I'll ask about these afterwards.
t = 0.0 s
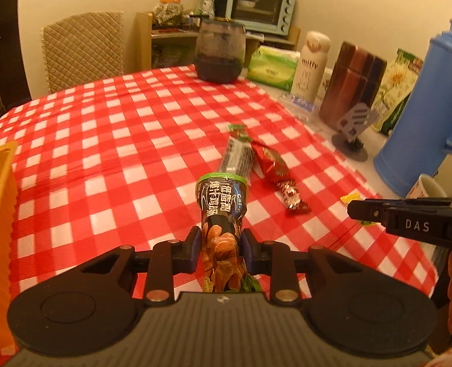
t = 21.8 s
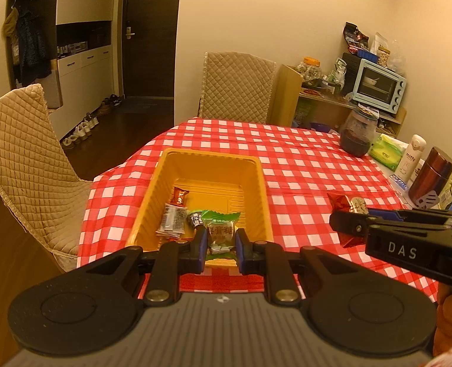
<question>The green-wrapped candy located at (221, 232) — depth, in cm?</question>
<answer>15.2 cm</answer>
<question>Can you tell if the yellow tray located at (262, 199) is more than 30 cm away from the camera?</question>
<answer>yes</answer>
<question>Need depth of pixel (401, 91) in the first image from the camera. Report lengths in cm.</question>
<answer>41.6 cm</answer>
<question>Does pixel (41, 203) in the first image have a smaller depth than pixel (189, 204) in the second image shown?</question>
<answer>yes</answer>
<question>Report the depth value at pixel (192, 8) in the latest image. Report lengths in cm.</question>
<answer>110.7 cm</answer>
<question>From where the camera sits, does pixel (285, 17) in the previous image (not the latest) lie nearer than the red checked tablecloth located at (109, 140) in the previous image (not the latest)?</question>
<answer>no</answer>
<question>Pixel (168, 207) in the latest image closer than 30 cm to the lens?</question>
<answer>no</answer>
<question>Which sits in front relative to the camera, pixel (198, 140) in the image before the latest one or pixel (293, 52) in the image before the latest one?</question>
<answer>pixel (198, 140) in the image before the latest one</answer>
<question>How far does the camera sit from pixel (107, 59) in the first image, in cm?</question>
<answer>86.6 cm</answer>
